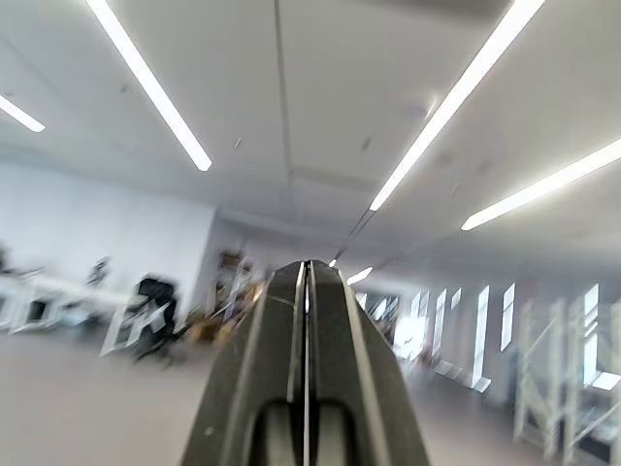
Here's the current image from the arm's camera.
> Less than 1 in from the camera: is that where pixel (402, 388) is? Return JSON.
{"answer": false}
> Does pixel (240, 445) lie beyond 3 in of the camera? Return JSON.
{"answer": false}
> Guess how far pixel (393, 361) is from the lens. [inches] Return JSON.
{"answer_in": 2.5}
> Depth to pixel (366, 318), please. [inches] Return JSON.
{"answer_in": 2.7}
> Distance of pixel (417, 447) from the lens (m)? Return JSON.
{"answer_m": 0.052}
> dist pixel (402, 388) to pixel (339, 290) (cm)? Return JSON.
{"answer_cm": 2.5}
